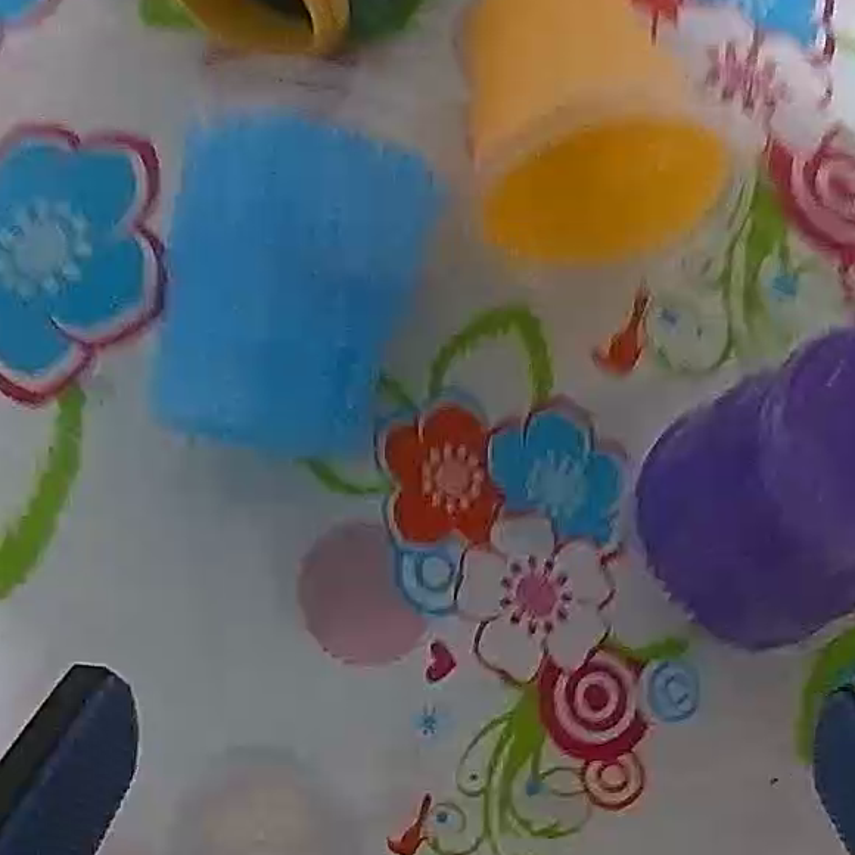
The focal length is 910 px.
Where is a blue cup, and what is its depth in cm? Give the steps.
Pixel: (299, 218)
Edges: (242, 446), (327, 119)
Size in the image = sqrt((327 - 242)**2 + (446 - 119)**2) = 338 px
Physical size ~ 7.6 cm
Distance from the camera = focal length * physical size / size in the image = 910 * 7.6 / 338 = 20.5 cm
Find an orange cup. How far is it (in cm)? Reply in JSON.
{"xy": [594, 158], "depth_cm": 25.9}
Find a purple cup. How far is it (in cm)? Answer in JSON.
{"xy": [792, 498], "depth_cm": 16.8}
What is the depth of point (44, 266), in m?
0.250
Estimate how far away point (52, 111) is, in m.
0.268
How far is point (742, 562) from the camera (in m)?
0.190
